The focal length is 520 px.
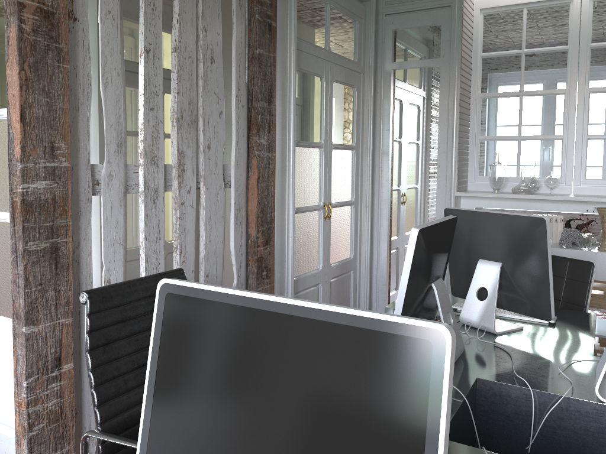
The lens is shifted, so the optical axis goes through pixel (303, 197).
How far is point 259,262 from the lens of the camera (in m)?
2.81

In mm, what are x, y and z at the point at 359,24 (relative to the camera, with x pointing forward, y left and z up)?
(3881, -419, 1284)

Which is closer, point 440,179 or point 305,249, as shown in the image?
point 305,249

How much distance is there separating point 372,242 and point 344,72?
1.35m

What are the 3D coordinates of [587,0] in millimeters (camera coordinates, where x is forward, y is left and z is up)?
(3633, -1976, 1366)

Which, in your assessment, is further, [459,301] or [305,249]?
[305,249]

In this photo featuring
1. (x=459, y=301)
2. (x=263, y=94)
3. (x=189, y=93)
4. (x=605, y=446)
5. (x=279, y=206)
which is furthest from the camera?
(x=279, y=206)

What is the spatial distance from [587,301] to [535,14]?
221 centimetres

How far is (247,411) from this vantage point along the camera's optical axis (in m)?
0.75

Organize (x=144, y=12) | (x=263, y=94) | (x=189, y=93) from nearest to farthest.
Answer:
(x=144, y=12)
(x=189, y=93)
(x=263, y=94)

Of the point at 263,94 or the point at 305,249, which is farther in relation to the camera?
the point at 305,249

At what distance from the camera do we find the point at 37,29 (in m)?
1.67

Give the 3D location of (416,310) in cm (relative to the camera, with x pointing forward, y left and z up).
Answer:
(168, -36, -36)

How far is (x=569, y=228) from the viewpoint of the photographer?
3.63m

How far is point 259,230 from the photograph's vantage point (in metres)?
2.79

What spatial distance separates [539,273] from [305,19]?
2.05m

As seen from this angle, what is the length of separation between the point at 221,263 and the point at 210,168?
479 millimetres

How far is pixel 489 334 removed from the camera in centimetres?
209

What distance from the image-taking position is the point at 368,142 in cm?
400

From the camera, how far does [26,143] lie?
1.65 meters

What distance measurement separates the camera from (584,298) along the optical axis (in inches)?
105

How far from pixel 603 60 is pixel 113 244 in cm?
343

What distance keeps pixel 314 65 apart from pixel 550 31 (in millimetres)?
1811
